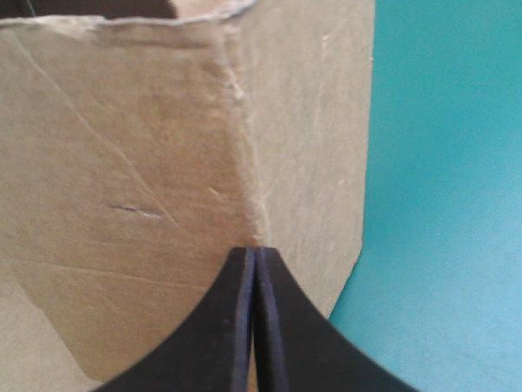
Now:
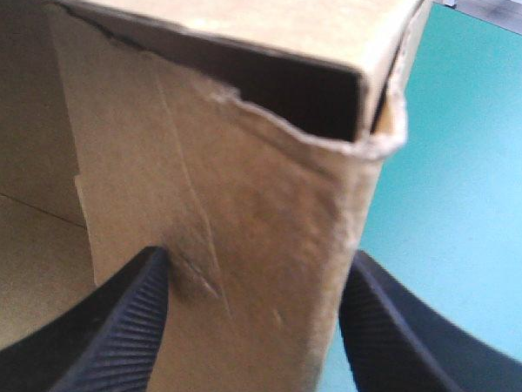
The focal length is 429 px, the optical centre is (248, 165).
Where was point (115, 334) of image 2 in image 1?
on the gripper
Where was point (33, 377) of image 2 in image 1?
on the gripper
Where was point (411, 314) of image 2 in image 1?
on the gripper
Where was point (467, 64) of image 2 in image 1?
out of view
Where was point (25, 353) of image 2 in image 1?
on the gripper
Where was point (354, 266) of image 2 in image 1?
on the gripper
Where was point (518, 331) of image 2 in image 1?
out of view
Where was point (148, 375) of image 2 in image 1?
on the gripper
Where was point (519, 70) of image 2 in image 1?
out of view
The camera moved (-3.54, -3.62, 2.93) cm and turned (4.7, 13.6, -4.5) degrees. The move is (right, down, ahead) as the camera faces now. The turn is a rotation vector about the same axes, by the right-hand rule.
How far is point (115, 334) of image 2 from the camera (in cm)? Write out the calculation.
In image 1: it moves with the camera, so can't triangulate
Depth ≈ 8.0 cm
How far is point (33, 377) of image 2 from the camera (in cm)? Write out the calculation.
In image 1: it moves with the camera, so can't triangulate
Depth ≈ 6.1 cm
